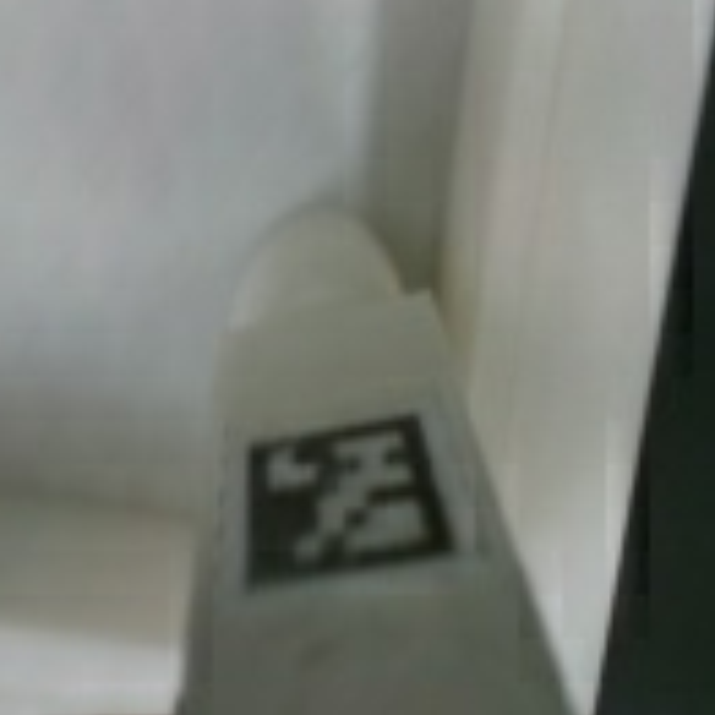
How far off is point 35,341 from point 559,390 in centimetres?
8.8

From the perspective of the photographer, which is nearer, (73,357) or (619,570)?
(73,357)

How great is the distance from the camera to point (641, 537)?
0.560 ft

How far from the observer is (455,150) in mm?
147

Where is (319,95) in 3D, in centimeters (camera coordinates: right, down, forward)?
(-0.6, -2.5, 14.4)

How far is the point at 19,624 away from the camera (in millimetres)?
130

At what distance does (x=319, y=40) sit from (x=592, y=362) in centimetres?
5.2

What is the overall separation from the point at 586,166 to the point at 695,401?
0.056 m

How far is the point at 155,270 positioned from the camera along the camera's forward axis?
0.482ft

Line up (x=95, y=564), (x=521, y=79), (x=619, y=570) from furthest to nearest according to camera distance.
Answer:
(x=619, y=570), (x=95, y=564), (x=521, y=79)

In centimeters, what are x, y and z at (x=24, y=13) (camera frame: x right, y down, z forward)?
(-5.4, -3.1, 13.6)

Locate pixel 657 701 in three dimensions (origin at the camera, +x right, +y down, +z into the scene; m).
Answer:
(0.060, 0.039, 0.179)

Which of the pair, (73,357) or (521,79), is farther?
(73,357)

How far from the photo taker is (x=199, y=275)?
5.82 inches

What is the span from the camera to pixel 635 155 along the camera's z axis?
12.5cm

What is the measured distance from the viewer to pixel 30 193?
0.465 ft

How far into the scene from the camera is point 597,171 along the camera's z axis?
12.5cm

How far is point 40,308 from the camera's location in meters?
0.146

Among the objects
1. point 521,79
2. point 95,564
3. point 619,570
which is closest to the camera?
point 521,79

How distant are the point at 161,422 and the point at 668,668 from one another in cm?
10.4

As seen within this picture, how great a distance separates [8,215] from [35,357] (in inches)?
0.58
